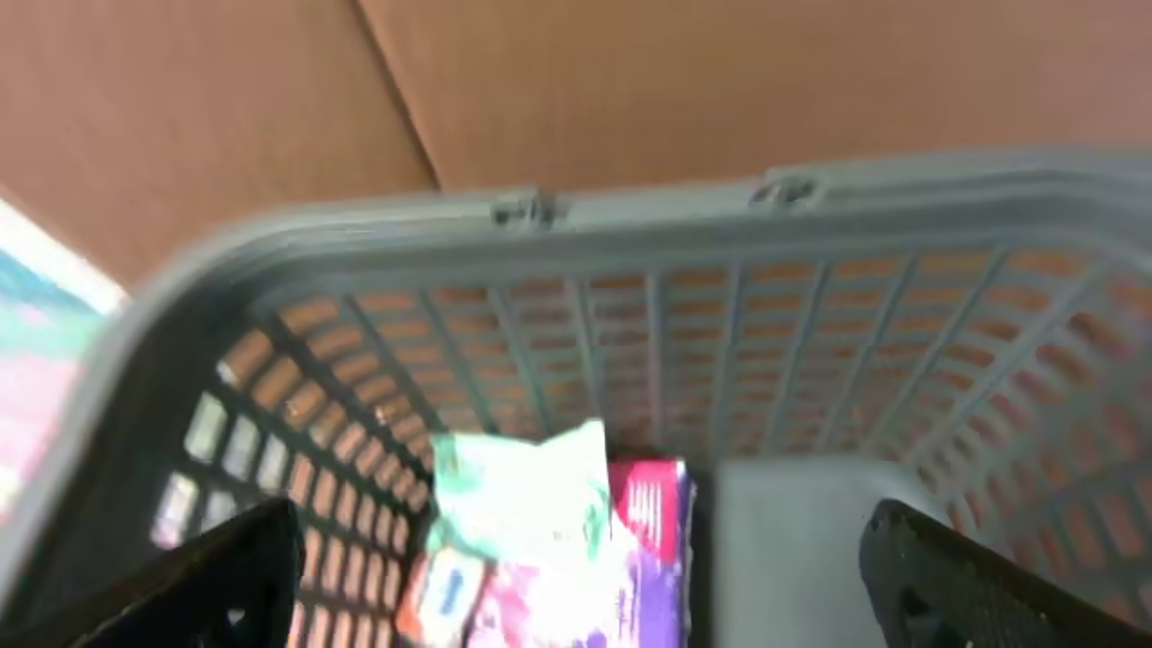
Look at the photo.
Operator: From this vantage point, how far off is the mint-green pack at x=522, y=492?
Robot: 348 millimetres
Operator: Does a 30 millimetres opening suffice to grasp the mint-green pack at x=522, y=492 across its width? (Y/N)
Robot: N
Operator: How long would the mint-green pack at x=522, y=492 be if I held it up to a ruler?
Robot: 108 millimetres
